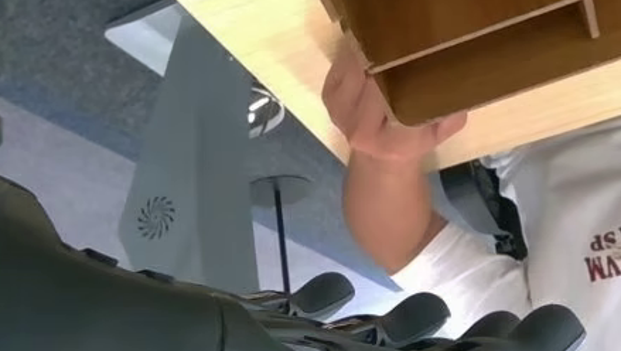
depth of the surface at 367,112
Reply in plain English. Looking through the camera, the surface at 367,112 is about 0.4 meters away.
which one closer to camera, the surface at 449,70 or the surface at 311,215? Reply in plain English. When the surface at 449,70 and the surface at 311,215 are compared by distance to the camera, the closer is the surface at 449,70.
The surface at 160,163: less than 1 meter from camera? Answer yes or no. no
